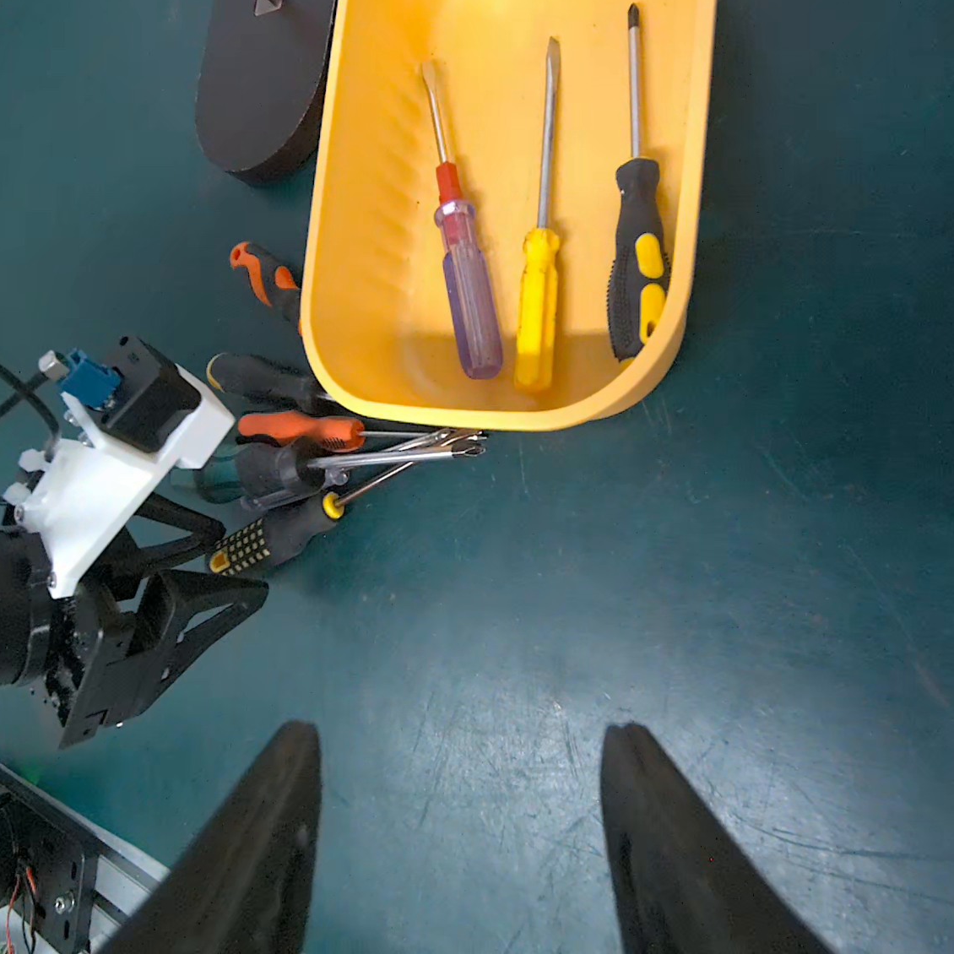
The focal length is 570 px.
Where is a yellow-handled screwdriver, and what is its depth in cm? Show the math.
Location: (540, 280)
Edges: (532, 393), (558, 42)
Apparent span = sqrt((558 - 532)^2 + (393 - 42)^2) = 352 px
Physical span ≈ 16.6 cm
Depth = focal length * physical span / apparent span = 570 * 16.6 / 352 = 26.9 cm
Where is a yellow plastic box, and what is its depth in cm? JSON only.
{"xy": [461, 2], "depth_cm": 30.4}
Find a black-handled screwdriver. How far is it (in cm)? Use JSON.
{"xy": [636, 297], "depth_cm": 22.7}
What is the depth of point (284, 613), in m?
0.329
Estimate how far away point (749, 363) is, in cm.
22.9
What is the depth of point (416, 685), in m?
0.282
